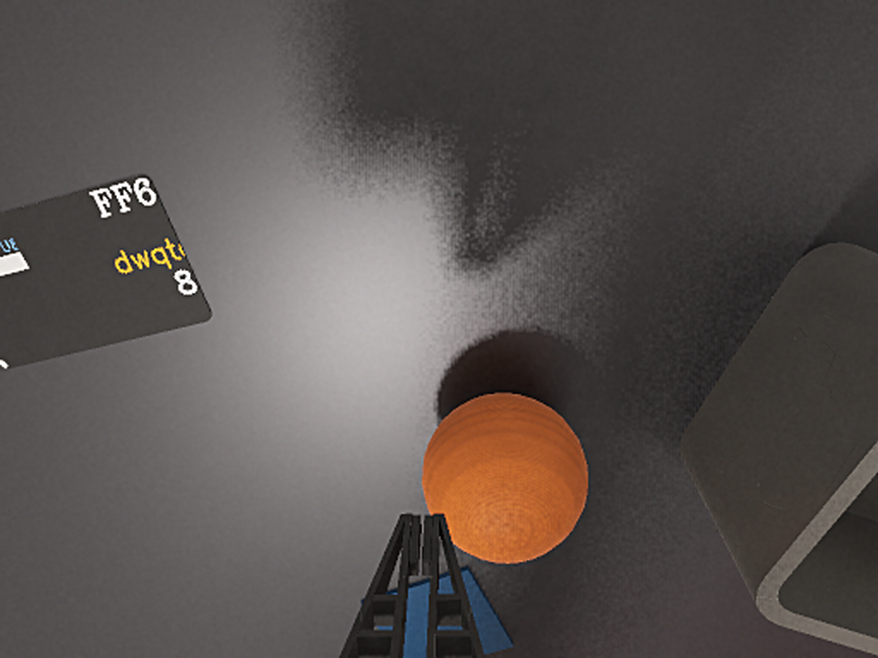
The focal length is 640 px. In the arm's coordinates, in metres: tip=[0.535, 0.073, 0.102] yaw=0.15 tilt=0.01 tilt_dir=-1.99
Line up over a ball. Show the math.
Ball: at (505, 477)
Going straight down, the gripper lands at: (434, 360)
Gap right in the image ≈ 0.022 m
Gap up in the image ≈ -0.012 m
Image right, in the arm's axes = (cos(yaw), sin(yaw)) = (cos(0.15), sin(0.15)) = (0.989, 0.149)
Image up, in the arm's axes = (-sin(yaw), cos(yaw)) = (-0.149, 0.989)
Move = gap right · image right + gap up · image up = 0.022 · (0.989, 0.149) + (-0.012) · (-0.149, 0.989) = (0.024, -0.009) m
Target = tip + move = (0.535, 0.073) + (0.024, -0.009) = (0.559, 0.064) m
Length of the move = √(0.024² + (-0.009)²) = 0.026 m
Lined up already (within 0.02 m)? 0.026 ≥ 0.02, so no
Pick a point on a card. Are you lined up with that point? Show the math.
Card: at (91, 273)
Going straight down, the gripper lands at: (434, 360)
Gap right in the image ≈ -0.118 m
Gap up in the image ≈ 0.036 m
Image right, in the arm's axes = (cos(yaw), sin(yaw)) = (cos(0.15), sin(0.15)) = (0.989, 0.149)
Image up, in the arm's axes = (-sin(yaw), cos(yaw)) = (-0.149, 0.989)
Move = gap right · image right + gap up · image up = -0.118 · (0.989, 0.149) + 0.036 · (-0.149, 0.989) = (-0.122, 0.018) m
Target = tip + move = (0.535, 0.073) + (-0.122, 0.018) = (0.413, 0.091) m
Length of the move = √((-0.122)² + 0.018²) = 0.123 m
Lined up (within 0.02 m)? 0.123 ≥ 0.02, so no
